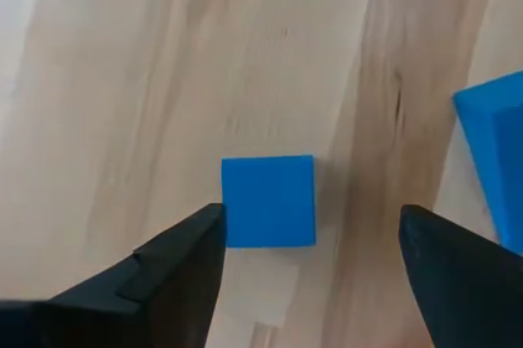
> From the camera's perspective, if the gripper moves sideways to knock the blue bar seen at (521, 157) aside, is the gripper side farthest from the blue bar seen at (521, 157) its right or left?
Left.
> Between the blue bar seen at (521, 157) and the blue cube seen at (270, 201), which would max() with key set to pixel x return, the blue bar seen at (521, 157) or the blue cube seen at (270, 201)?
The blue bar.
